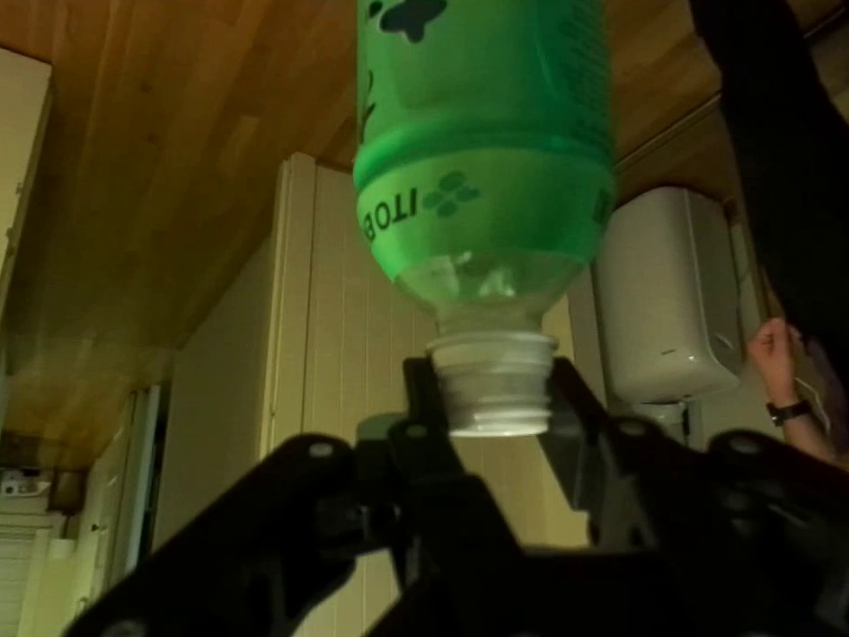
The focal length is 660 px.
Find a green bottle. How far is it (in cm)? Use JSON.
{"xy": [484, 170], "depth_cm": 14.0}
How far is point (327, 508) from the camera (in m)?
0.114
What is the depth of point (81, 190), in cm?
209.5
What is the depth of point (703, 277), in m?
1.966
